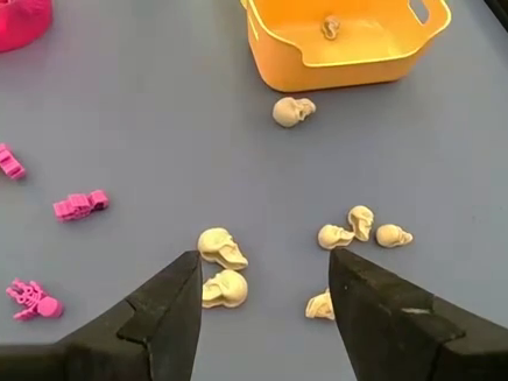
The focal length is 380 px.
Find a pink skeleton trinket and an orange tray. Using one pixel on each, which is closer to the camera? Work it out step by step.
Pink skeleton trinket: at (32, 296), depth: about 22.3 cm
Orange tray: at (381, 42), depth: about 35.8 cm
Comparison: 22.3 < 35.8
Closer to the camera: pink skeleton trinket
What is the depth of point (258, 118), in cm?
31.0
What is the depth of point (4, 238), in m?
0.249
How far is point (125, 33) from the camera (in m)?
0.356
